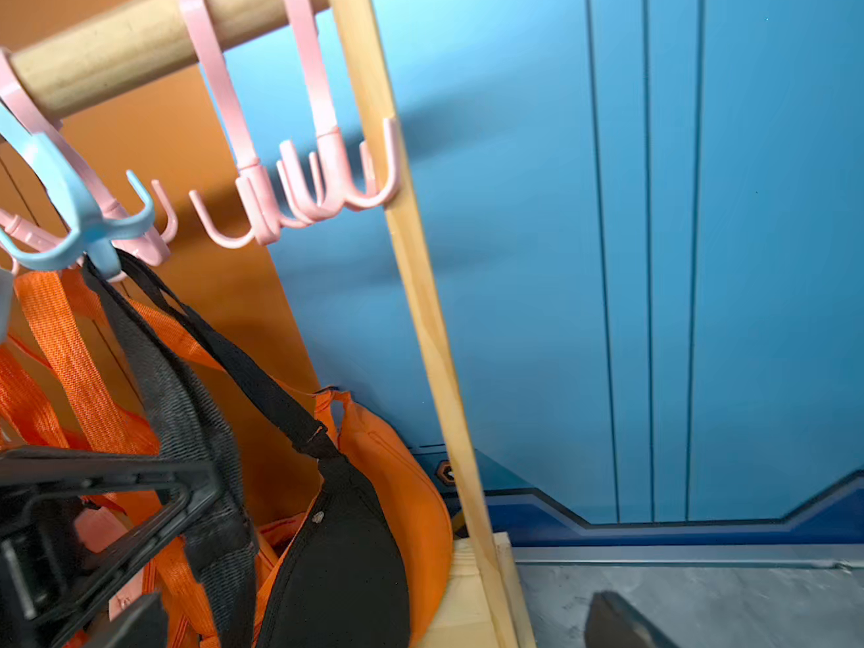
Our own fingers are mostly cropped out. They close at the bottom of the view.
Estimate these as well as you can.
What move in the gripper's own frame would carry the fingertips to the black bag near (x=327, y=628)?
52 mm to the left, 326 mm down, 220 mm forward
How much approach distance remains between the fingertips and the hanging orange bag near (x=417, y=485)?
Approx. 332 mm
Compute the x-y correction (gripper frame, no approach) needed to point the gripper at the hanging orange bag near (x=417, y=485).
43 mm to the right, 251 mm down
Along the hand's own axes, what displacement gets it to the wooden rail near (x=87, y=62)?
130 mm to the left, 112 mm up, 167 mm forward
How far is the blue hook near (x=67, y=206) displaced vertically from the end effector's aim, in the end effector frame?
62 mm up
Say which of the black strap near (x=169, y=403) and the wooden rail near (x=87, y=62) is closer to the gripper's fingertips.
The black strap
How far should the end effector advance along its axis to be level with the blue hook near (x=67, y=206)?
Approx. 118 mm
